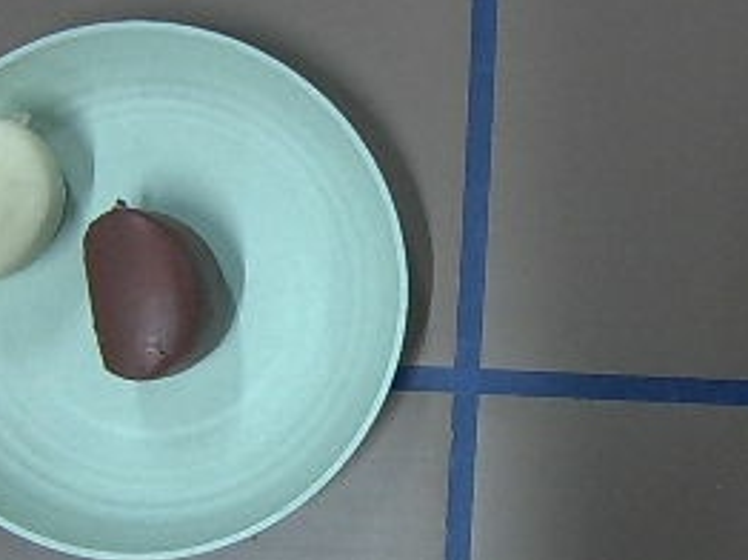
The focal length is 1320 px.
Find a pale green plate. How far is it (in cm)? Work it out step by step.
Pixel: (181, 121)
Edges: (137, 24), (137, 558)
Apparent span = 558 - 24 = 534 px
Physical span ≈ 20.1 cm
Distance = focal length · physical span / apparent span = 1320 · 20.1 / 534 = 49.7 cm
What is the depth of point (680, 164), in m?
0.52
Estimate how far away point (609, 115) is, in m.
0.52
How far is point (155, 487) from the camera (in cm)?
51.3
